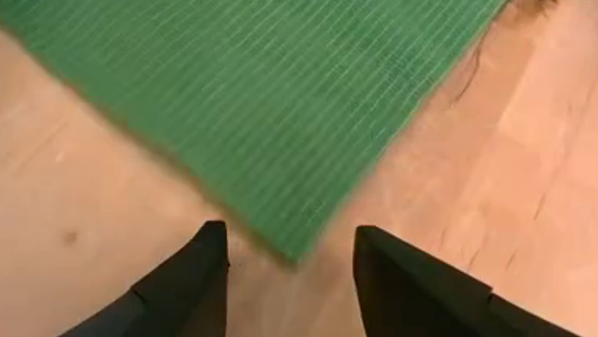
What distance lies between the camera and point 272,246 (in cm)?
11.3

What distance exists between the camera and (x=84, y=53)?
0.379 feet

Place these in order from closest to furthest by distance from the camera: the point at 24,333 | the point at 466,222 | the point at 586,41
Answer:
the point at 24,333, the point at 466,222, the point at 586,41

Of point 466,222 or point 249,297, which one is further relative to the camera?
point 466,222

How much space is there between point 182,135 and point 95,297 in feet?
0.134

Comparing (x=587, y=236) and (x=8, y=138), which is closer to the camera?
(x=8, y=138)

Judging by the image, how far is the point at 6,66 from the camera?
108 millimetres

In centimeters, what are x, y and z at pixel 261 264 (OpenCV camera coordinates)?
(-0.9, 2.1, 11.1)

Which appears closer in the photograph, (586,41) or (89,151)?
(89,151)

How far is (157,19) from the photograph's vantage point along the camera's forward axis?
124mm

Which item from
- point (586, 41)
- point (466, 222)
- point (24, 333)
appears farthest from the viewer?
point (586, 41)

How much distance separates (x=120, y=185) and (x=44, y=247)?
2.0 cm

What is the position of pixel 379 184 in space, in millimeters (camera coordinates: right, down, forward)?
(19, 4, 127)

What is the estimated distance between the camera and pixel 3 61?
0.356 ft

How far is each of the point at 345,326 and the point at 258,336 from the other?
2.0cm

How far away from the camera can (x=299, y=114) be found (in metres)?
0.127

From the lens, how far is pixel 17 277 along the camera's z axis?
0.311 ft

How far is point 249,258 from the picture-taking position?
111 millimetres

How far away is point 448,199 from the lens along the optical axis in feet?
0.429

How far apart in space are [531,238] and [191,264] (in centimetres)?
9.1

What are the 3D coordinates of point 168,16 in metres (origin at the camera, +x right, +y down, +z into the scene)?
(-0.034, -0.039, 0.125)

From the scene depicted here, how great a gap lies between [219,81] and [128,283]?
0.053 metres

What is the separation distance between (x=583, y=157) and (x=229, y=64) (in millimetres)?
100
